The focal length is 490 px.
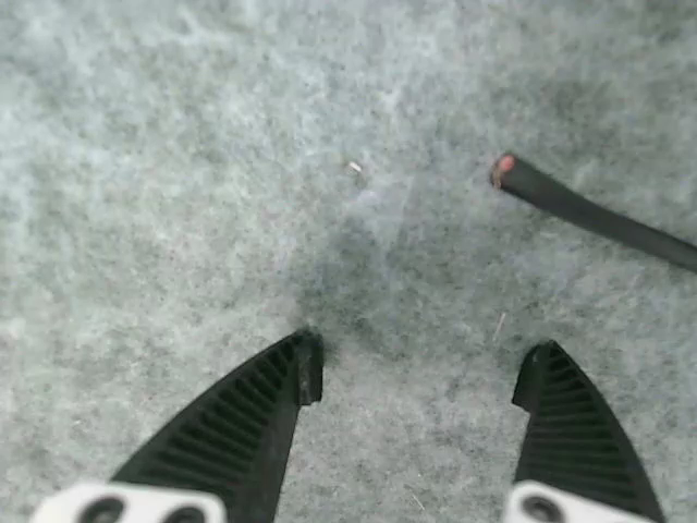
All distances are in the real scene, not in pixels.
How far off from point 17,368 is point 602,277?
141mm

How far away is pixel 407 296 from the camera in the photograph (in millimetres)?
115

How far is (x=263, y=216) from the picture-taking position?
10.8 centimetres

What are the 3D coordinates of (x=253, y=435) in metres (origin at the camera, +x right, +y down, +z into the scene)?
(-0.019, 0.031, 0.088)

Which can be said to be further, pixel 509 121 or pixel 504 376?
pixel 504 376

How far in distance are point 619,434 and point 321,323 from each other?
0.212 ft

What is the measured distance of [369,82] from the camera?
0.10 metres

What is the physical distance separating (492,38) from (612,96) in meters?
0.03

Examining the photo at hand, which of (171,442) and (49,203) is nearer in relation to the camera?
(171,442)

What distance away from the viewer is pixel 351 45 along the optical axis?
9.7cm

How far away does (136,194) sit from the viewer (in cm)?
10.5

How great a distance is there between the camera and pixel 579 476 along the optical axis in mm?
83

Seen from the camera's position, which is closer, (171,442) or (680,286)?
(171,442)

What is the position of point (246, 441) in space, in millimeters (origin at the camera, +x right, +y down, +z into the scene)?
(-20, 32, 86)

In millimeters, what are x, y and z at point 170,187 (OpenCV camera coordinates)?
(-40, -16, 105)

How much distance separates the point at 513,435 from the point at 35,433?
4.85 inches

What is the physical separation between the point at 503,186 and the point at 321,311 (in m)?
0.05

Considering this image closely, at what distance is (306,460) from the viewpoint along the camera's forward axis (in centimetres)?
13.0

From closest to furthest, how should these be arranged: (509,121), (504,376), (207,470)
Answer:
(207,470) < (509,121) < (504,376)

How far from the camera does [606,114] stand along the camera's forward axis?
102mm

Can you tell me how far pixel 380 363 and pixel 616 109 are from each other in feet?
0.25

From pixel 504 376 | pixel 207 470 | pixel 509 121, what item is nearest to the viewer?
pixel 207 470

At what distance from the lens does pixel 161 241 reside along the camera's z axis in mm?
109
